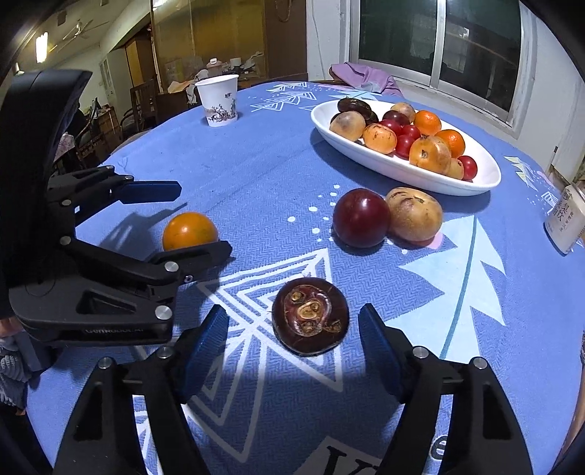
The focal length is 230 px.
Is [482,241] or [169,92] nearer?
[482,241]

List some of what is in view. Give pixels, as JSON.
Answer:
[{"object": "water chestnut", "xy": [310, 316]}]

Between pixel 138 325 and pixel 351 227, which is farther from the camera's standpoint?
pixel 351 227

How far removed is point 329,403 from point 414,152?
218 millimetres

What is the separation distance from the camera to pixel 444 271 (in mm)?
139

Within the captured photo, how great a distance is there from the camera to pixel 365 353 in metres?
0.11

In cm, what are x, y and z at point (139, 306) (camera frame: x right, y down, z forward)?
(-6.3, 2.3, 7.4)

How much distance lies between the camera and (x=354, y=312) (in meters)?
0.13

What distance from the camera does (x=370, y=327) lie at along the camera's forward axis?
0.326ft

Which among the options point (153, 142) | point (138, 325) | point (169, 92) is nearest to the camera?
point (138, 325)

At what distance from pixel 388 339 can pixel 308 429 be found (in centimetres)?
6.1

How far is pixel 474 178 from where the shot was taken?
7.83 inches

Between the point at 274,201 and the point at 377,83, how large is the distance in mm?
1045

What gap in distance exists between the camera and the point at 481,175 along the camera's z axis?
0.20m

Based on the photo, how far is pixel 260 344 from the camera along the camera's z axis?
0.378 ft

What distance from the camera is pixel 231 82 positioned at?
272mm

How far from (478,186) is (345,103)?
173mm

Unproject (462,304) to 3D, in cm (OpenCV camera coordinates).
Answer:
(11.7, 3.8, 12.1)
